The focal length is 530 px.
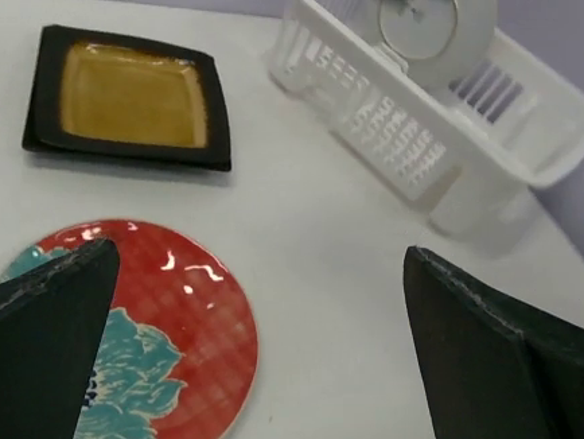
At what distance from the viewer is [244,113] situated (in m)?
0.665

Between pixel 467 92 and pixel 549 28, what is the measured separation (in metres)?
0.149

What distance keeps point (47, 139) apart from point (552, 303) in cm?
61.2

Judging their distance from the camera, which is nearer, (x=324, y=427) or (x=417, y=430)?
(x=324, y=427)

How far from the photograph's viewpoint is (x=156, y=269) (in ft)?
1.519

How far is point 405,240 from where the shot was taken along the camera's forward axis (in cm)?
63.6

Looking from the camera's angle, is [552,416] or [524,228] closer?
[552,416]

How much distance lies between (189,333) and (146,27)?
0.449 m

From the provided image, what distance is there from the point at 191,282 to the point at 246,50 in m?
0.415

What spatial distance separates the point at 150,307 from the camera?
1.458 ft

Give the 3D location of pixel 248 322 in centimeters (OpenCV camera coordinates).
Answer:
(-3.8, 8.8, 45.8)

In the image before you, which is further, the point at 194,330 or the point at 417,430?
the point at 417,430

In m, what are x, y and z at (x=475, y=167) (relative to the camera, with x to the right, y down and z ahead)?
(0.197, -0.056, 0.569)

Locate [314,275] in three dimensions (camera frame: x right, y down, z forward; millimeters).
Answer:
(22, 57, 550)

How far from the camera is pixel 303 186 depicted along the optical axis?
62.6 centimetres

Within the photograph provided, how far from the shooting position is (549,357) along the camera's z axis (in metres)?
0.074

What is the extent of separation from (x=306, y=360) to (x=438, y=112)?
0.291 m

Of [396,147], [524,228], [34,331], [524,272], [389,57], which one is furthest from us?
[389,57]

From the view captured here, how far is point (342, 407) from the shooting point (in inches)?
18.57

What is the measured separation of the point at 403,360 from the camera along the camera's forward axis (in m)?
0.529

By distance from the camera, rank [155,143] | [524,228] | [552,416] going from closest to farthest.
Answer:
[552,416] < [155,143] < [524,228]

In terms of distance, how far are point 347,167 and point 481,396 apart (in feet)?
1.942

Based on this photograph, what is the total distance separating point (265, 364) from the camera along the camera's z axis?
468 millimetres
